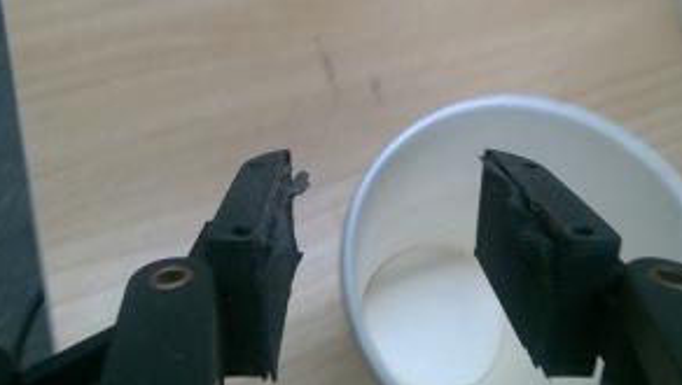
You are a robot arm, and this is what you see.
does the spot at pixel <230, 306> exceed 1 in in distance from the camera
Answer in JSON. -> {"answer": true}
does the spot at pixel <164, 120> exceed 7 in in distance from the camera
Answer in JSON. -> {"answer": true}
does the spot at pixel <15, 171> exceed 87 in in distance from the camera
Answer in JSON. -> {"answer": false}
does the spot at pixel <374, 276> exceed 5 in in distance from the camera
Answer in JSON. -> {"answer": true}
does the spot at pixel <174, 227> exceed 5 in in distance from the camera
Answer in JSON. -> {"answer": true}
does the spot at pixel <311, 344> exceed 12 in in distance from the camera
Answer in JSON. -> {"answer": false}
